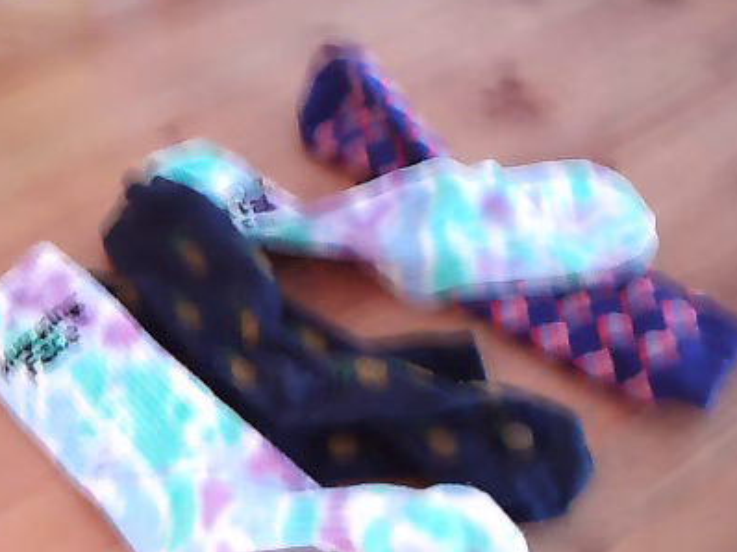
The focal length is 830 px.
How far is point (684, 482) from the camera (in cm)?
41.3
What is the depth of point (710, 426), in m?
0.43
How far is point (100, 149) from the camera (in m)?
0.49
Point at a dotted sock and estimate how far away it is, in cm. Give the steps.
Location: (334, 380)
Opposite edges: (106, 252), (570, 507)
Size in pixels = √((570 − 106)² + (507 − 252)²) = 529 px
Physical size ≈ 25.8 cm
Distance from the camera = focal length × physical size ÷ size in pixels = 830 × 25.8 ÷ 529 = 40.5 cm
